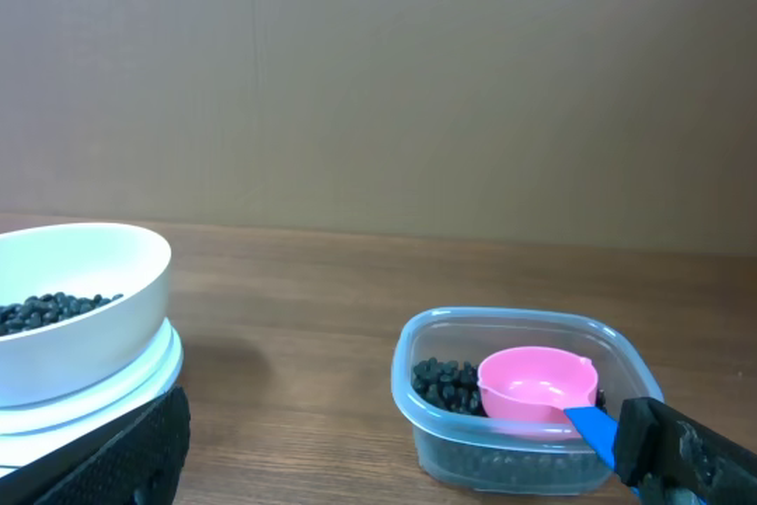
1. How much do the fingers need to go left or right to get in line with the pink scoop? No need to be exact.
right 9 cm
2. How far do the fingertips need to slide left or right to match up with the white bowl near column 83, row 260? No need to be exact.
left 27 cm
3. Along the approach direction, how far is the pink scoop past the fingertips? No need to be exact.
about 17 cm
